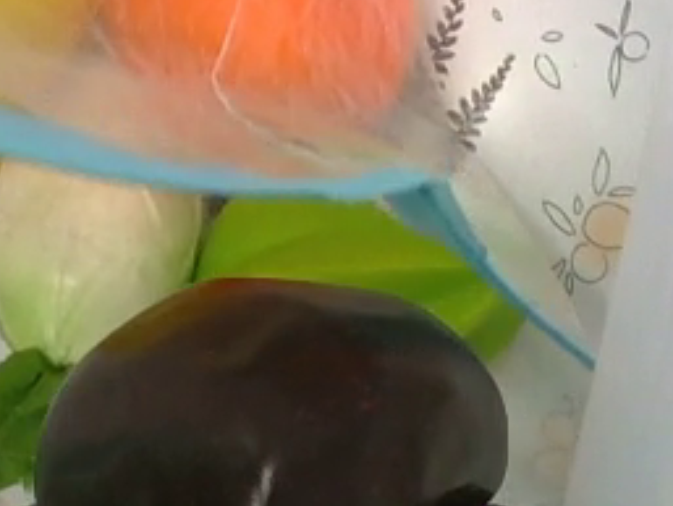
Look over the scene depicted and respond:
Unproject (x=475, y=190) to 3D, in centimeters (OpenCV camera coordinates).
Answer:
(3.5, -1.5, 27.0)

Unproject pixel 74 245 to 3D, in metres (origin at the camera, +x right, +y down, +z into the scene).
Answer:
(-0.061, -0.002, 0.239)

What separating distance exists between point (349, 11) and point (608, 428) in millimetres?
125

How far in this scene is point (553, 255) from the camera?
259mm

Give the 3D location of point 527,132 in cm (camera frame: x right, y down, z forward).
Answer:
(4.7, -2.9, 26.4)

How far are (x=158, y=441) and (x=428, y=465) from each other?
0.030 metres

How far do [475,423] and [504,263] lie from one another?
0.144m

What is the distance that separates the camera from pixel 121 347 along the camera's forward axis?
0.395ft

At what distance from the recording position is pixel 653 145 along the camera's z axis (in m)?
0.145

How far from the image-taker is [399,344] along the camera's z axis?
119mm

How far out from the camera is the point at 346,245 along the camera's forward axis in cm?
23.9

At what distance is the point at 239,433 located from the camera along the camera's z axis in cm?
10.7

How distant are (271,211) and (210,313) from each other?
12.7 cm

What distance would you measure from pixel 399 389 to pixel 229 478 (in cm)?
2.2

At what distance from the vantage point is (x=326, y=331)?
0.116 m

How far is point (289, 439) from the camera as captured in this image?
0.107m

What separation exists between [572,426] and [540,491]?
0.019m

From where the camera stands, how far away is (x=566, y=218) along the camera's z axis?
0.258 m
